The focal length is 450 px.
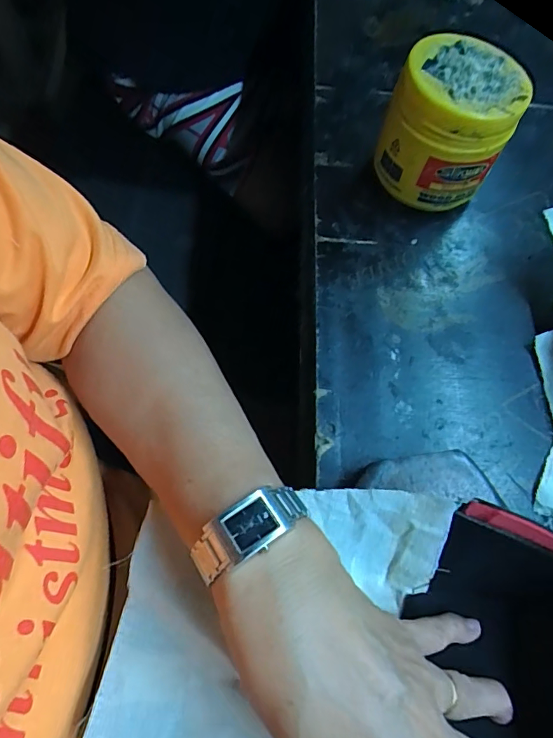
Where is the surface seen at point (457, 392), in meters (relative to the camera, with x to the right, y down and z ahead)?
(0.132, 0.017, 0.328)

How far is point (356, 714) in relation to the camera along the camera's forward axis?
171 mm

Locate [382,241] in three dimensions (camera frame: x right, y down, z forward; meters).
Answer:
(0.088, -0.105, 0.373)

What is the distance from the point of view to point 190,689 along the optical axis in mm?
229

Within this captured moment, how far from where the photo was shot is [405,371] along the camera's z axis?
333 millimetres

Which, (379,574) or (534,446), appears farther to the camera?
(534,446)

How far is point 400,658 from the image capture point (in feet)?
0.63

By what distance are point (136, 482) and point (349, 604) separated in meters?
0.18

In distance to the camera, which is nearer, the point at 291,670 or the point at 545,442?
the point at 291,670

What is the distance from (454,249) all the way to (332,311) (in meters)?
0.12

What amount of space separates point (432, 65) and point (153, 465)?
1.023ft

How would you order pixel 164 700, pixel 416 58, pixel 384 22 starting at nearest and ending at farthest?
pixel 164 700 → pixel 416 58 → pixel 384 22

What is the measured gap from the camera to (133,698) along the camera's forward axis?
225 mm

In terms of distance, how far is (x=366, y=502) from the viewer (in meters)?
0.25

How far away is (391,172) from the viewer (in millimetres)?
361

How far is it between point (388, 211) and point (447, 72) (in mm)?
106

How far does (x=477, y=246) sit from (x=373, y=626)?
306 mm

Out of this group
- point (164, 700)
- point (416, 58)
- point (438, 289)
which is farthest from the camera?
point (438, 289)

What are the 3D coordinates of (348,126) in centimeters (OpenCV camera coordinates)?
(6.7, -22.7, 42.4)

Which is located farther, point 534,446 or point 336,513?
point 534,446

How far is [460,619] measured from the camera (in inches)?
9.67

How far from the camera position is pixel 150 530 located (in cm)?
25.0

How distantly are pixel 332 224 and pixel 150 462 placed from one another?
0.24 m
